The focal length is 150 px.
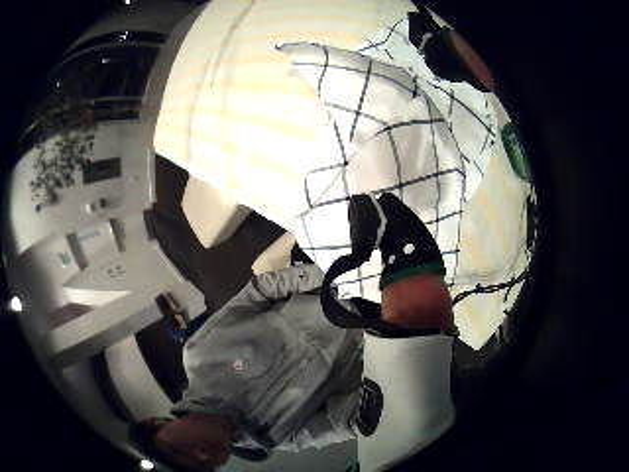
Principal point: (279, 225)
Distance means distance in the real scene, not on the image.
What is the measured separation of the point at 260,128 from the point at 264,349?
47.2 cm

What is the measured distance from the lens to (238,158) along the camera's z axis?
27.0 centimetres

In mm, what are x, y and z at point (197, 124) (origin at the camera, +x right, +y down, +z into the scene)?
(-201, -250, 302)

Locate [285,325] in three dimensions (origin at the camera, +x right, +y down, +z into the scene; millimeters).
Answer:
(20, 282, 379)

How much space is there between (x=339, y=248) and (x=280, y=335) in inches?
12.49

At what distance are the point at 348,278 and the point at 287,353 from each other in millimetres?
286

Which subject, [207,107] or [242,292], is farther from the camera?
[242,292]

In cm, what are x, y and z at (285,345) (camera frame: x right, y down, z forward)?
(1.8, 31.2, 33.0)

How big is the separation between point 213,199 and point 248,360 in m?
0.809

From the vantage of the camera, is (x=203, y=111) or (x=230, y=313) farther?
(x=230, y=313)

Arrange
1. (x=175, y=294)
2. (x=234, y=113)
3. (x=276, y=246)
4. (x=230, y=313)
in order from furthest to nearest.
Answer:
(x=175, y=294)
(x=276, y=246)
(x=230, y=313)
(x=234, y=113)

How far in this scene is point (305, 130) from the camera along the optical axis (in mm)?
195

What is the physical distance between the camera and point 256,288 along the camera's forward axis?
49.9 centimetres

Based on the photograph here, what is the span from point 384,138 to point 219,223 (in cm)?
89.2

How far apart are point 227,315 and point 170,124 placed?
632mm

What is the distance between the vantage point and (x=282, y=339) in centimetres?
34.1

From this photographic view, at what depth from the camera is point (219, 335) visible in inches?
12.86

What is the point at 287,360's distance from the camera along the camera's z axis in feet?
0.968

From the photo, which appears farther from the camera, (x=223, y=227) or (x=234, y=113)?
(x=223, y=227)

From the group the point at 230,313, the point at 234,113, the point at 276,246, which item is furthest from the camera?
the point at 276,246

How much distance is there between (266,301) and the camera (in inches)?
18.68

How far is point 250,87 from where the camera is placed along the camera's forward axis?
212 millimetres

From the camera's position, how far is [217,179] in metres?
0.318
